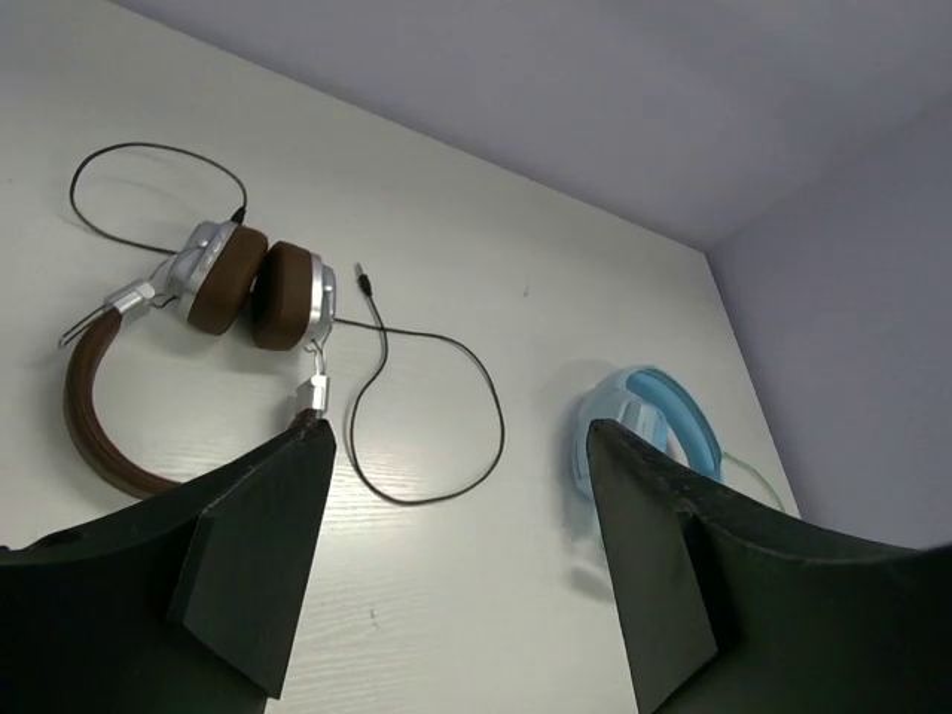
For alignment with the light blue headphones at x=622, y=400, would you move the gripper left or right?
right

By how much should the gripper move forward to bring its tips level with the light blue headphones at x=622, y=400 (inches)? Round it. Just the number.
9

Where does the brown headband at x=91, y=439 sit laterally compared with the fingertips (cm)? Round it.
21 left

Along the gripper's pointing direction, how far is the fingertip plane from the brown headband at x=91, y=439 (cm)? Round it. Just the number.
9

